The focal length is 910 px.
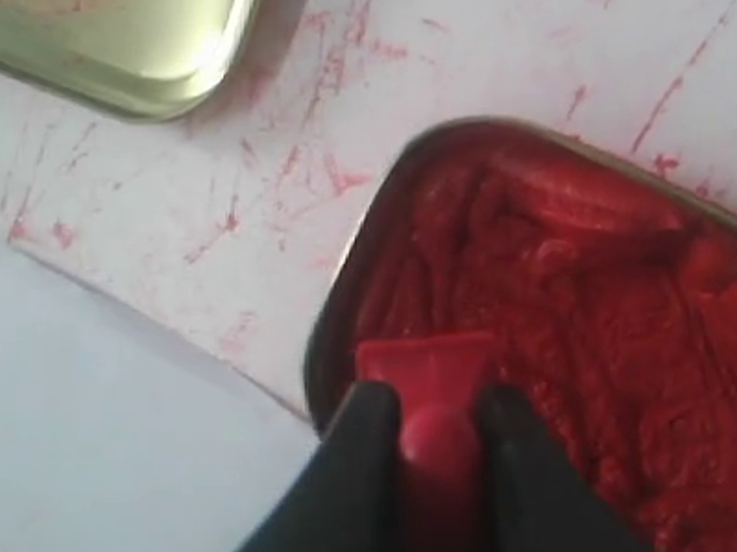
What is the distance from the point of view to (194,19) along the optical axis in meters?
0.219

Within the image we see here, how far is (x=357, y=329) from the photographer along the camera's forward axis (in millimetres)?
197

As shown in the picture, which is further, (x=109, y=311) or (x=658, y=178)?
(x=109, y=311)

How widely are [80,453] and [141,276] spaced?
1.87 inches

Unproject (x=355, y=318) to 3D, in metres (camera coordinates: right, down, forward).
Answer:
(-0.003, 0.009, 0.196)

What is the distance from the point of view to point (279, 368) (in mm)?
217

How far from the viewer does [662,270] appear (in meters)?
0.177

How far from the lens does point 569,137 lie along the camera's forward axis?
189 millimetres

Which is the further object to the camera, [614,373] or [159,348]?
[159,348]

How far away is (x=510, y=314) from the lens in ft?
0.616

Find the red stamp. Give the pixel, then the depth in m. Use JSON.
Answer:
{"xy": [422, 362], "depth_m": 0.121}

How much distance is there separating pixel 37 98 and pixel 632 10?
14.6cm

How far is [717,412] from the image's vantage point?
17.5cm

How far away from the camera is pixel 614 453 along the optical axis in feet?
0.598

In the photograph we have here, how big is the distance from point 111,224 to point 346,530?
158mm

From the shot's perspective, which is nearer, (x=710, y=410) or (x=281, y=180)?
(x=710, y=410)

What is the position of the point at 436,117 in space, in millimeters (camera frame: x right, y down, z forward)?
(15, -36, 203)
